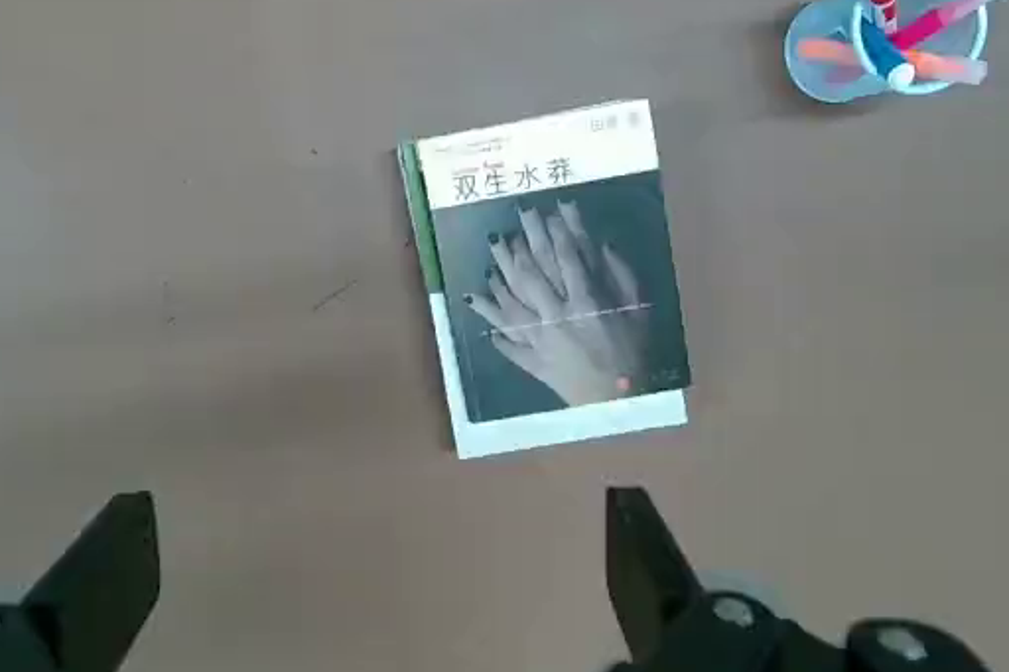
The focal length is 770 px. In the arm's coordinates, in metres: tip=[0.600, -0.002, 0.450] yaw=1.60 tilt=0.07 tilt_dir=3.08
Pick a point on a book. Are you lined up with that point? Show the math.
Book: pixel (538, 223)
Going straight down, the gripper lands at: (418, 269)
Gap right in the picture: about 0.086 m
Gap up in the picture: about 0.038 m
Picture right, in the arm's axes = (cos(yaw), sin(yaw)) = (cos(1.60), sin(1.60)) = (-0.029, 1.000)
Picture up, in the arm's axes = (-sin(yaw), cos(yaw)) = (-1.000, -0.029)
Move = gap right * picture right + gap up * picture up = 0.086 * (-0.029, 1.000) + 0.038 * (-1.000, -0.029) = (-0.040, 0.085) m
New position = tip + move = (0.600, -0.002) + (-0.040, 0.085) = (0.560, 0.083) m
Length of the move = sqrt((-0.040)^2 + 0.085^2) = 0.094 m
Lined up (within 0.02 m)? 0.094 >= 0.02, so no
